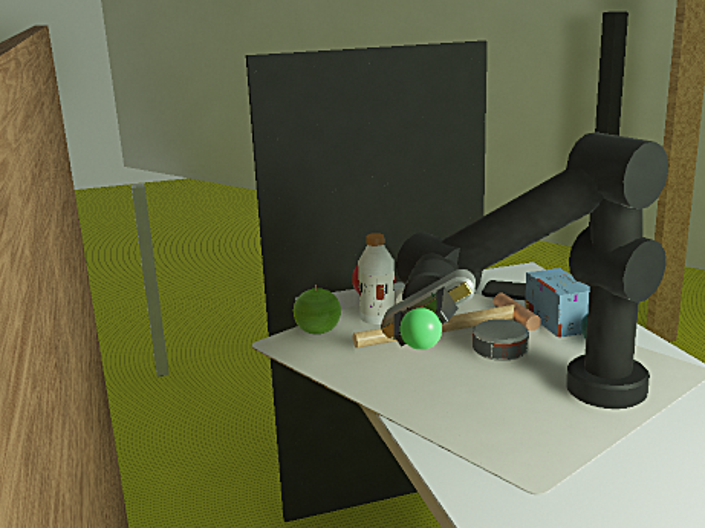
depth of the bottle at (375, 280) (millimeters)	1311
depth of the ball at (421, 329) (millimeters)	847
depth of the can at (500, 340) (millimeters)	1179
depth of the hammer at (465, 320) (millimeters)	1292
depth of point (609, 372) (millimeters)	1048
depth of point (569, 377) (millimeters)	1078
spatial distance the hammer at (465, 320) to the ball at (421, 329) (millimeters)	458
camera-to-point (433, 369) distance (millimeters)	1171
